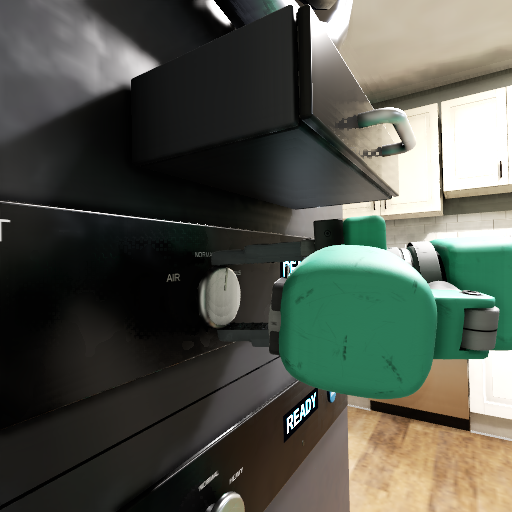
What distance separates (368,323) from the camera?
131mm

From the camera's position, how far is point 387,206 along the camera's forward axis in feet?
8.246

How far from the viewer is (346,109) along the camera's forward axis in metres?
0.210

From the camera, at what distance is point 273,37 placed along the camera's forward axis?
6.66 inches

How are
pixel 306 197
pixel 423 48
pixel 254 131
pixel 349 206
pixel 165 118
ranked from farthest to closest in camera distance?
1. pixel 349 206
2. pixel 423 48
3. pixel 306 197
4. pixel 165 118
5. pixel 254 131

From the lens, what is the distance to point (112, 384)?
20.8 centimetres

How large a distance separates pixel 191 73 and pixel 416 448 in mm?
2314

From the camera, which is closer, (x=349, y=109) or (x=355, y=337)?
(x=355, y=337)

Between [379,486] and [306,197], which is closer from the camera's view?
[306,197]

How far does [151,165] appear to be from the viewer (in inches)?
9.03

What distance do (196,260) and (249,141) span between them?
120 mm

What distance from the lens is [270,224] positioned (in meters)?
0.395

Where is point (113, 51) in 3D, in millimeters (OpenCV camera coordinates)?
(-94, -135, 221)

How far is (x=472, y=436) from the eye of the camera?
6.671ft

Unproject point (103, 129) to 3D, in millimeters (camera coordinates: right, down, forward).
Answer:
(-97, -81, 213)

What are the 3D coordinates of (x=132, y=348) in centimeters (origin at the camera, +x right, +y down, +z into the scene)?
(-8.2, 6.1, 22.1)

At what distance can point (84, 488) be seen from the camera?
0.197 metres

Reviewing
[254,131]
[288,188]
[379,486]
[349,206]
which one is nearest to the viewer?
[254,131]

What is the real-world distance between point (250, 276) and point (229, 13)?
24.2 cm

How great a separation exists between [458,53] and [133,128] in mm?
2741

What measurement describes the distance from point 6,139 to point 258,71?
132 mm

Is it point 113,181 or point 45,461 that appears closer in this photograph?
point 45,461

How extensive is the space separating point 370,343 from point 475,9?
2.460 meters
